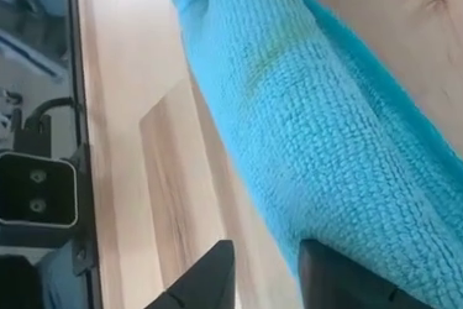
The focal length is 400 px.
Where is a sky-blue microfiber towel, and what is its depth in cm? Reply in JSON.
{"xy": [359, 182], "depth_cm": 10.0}
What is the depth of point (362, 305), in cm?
6.9
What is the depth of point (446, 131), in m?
0.11
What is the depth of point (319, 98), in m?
0.11
